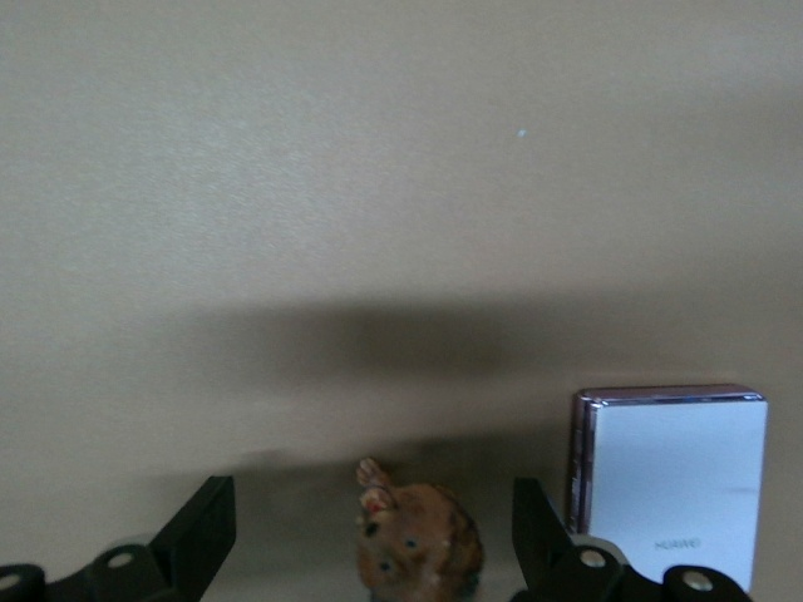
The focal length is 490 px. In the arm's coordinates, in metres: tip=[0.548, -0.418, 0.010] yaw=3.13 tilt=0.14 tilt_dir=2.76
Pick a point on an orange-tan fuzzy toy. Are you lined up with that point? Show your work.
Orange-tan fuzzy toy: pixel (419, 548)
Spot straight below the gripper: (374, 490)
Offset right in the picture ≈ 0.012 m
Offset up in the picture ≈ -0.006 m
Picture right, in the arm's axes = (cos(yaw), sin(yaw)) = (cos(3.13), sin(3.13)) = (-1.000, 0.012)
Picture up, in the arm's axes = (-sin(yaw), cos(yaw)) = (-0.012, -1.000)
Move = offset right × picture right + offset up × picture up = 0.012 × (-1.000, 0.012) + (-0.006) × (-0.012, -1.000) = (-0.012, 0.006) m
New position = tip + move = (0.548, -0.418) + (-0.012, 0.006) = (0.536, -0.412) m
Length of the move = √((-0.012)² + 0.006²) = 0.013 m
Lined up (within 0.02 m)? 0.013 < 0.02, so yes
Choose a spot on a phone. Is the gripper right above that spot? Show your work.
Phone: pixel (668, 458)
Spot straight below the gripper: (374, 490)
Offset right in the picture ≈ 0.115 m
Offset up in the picture ≈ -0.003 m
Picture right, in the arm's axes = (cos(yaw), sin(yaw)) = (cos(3.13), sin(3.13)) = (-1.000, 0.012)
Picture up, in the arm's axes = (-sin(yaw), cos(yaw)) = (-0.012, -1.000)
Move = offset right × picture right + offset up × picture up = 0.115 × (-1.000, 0.012) + (-0.003) × (-0.012, -1.000) = (-0.115, 0.004) m
New position = tip + move = (0.548, -0.418) + (-0.115, 0.004) = (0.433, -0.414) m
Length of the move = √((-0.115)² + 0.004²) = 0.115 m
Lined up (within 0.02 m)? 0.115 ≥ 0.02, so no
